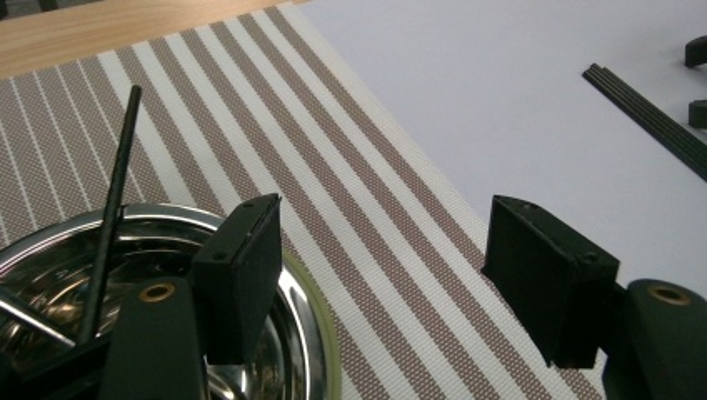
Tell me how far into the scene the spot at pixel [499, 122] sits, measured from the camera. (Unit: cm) about 26.4 centimetres
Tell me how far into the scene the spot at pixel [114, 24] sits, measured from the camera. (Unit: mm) about 287 millimetres
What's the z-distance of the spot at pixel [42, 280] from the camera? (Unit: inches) about 5.4 inches
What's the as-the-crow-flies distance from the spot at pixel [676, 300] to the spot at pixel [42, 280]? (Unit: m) about 0.192 metres
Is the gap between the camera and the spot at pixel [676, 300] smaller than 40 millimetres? no
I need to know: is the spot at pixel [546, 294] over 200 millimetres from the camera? no
